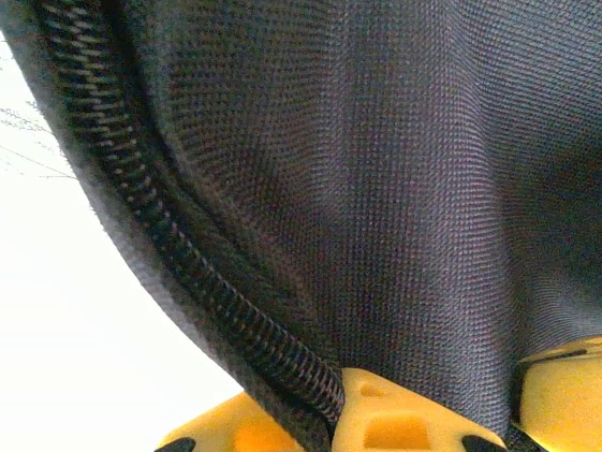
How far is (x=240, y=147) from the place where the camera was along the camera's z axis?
0.078 meters

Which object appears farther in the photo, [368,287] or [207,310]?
[368,287]

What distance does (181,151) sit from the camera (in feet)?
0.220

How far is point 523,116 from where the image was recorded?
0.120 meters

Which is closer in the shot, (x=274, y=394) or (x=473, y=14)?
(x=274, y=394)

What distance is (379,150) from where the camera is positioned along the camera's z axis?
0.318 ft

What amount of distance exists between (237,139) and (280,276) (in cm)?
2.6

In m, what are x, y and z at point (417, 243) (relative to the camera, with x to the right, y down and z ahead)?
(0.028, 0.004, 0.099)

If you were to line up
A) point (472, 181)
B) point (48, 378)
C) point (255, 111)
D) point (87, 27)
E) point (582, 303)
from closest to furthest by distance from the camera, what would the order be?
point (87, 27), point (255, 111), point (472, 181), point (582, 303), point (48, 378)

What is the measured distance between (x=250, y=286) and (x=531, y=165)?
0.102m

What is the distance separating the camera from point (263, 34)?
0.079 meters

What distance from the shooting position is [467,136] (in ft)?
0.334

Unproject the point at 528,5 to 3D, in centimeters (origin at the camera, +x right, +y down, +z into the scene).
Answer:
(6.1, -5.9, 10.9)

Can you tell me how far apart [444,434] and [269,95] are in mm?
67

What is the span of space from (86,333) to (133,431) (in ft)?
0.147

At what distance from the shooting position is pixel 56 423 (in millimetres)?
158

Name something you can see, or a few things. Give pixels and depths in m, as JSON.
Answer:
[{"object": "zipper", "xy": [167, 259], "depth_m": 0.060}]

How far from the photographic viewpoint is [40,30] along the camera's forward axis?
53 mm
